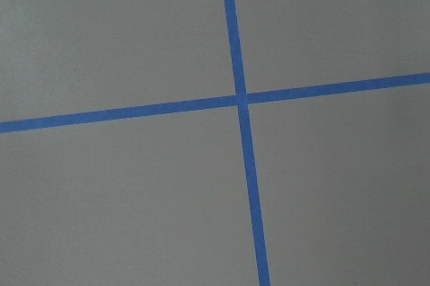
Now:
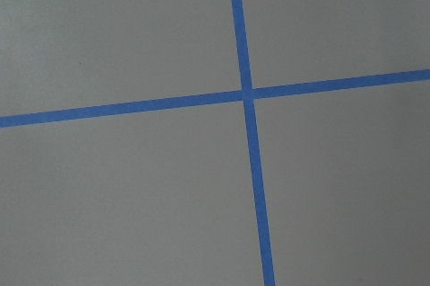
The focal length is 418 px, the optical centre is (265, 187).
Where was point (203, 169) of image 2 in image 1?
[198, 174]
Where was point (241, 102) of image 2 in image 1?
[235, 107]
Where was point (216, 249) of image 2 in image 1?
[212, 253]
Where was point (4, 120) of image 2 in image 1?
[0, 127]
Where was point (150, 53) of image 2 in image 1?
[144, 59]
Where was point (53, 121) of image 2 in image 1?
[49, 127]
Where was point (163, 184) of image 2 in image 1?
[158, 189]
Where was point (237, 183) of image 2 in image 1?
[232, 187]
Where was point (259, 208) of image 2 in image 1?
[253, 212]
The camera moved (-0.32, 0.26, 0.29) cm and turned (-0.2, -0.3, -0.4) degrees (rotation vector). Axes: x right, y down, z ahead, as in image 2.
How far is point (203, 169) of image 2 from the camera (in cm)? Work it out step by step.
Same point in image 1: (198, 174)
Lens distortion: small
With the camera's turn undone = (198, 174) rotated by (0.2, 0.3, 0.4) degrees = (200, 172)
Parallax in x = 200 - 203 = -3 px, too small to triangulate
Estimated depth ≈ 38.8 cm
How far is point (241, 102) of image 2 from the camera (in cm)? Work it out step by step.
Same point in image 1: (235, 107)
Lens distortion: small
With the camera's turn undone = (235, 107) rotated by (0.2, 0.3, 0.4) degrees = (238, 105)
Parallax in x = 238 - 241 = -3 px, too small to triangulate
Estimated depth ≈ 39.0 cm
